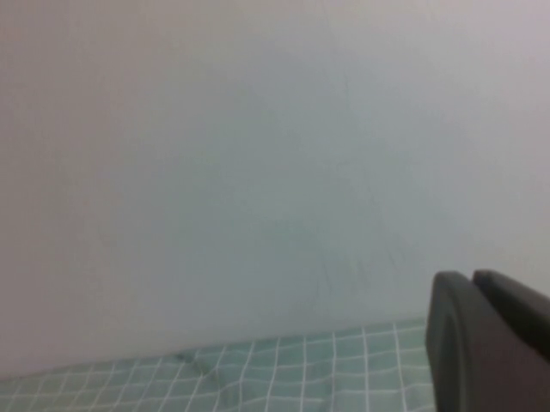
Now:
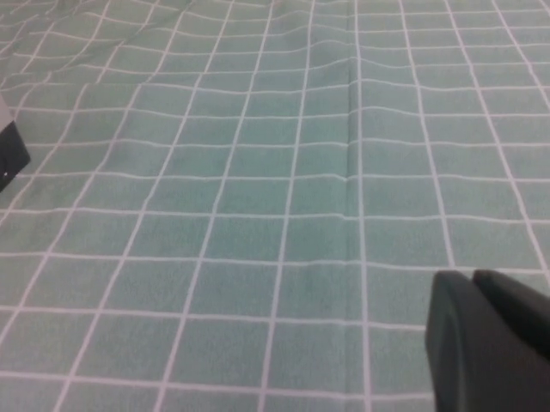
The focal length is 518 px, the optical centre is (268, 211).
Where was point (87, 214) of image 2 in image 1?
out of view
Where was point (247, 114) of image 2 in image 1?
out of view
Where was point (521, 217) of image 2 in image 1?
out of view
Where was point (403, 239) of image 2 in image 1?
out of view
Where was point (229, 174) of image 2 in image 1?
out of view
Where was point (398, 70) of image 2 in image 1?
out of view
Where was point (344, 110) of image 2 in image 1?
out of view
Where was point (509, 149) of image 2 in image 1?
out of view
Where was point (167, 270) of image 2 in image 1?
out of view
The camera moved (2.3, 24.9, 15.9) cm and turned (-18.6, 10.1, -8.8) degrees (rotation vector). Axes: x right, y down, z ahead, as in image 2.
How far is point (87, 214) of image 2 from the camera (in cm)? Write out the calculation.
In image 1: out of view, so can't triangulate
Depth by eye: about 34.4 cm
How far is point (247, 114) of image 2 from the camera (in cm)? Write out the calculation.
In image 1: out of view, so can't triangulate
Depth by eye: about 42.1 cm
